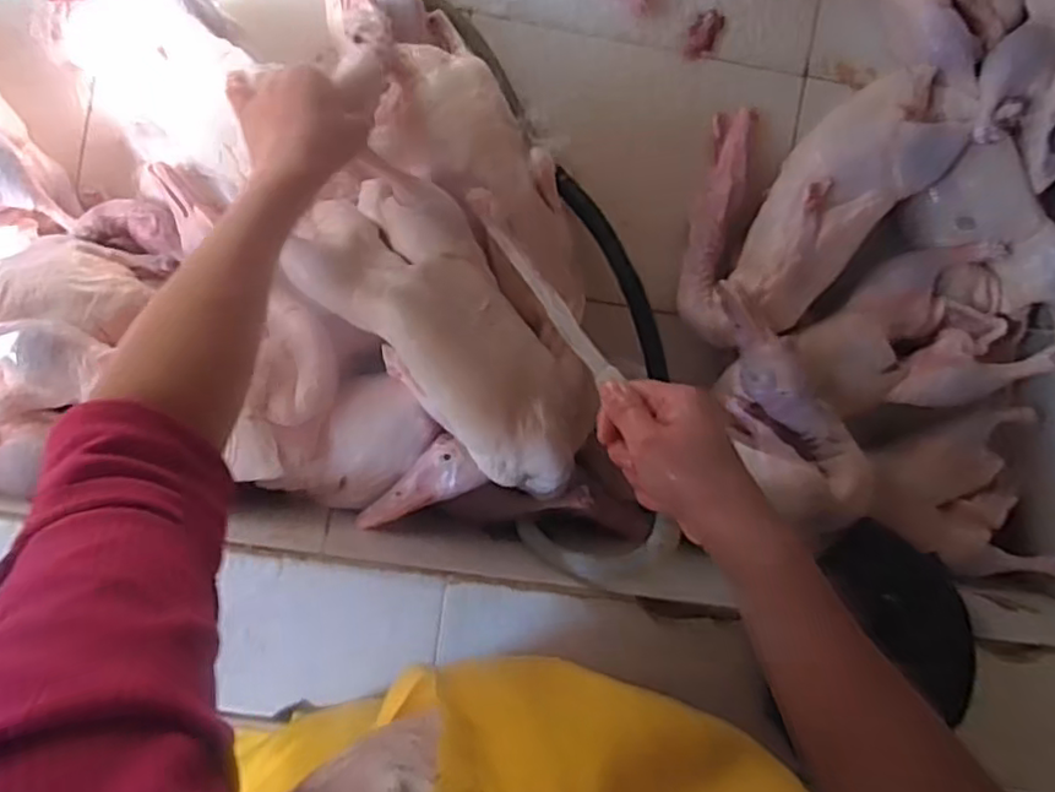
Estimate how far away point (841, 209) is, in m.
0.64
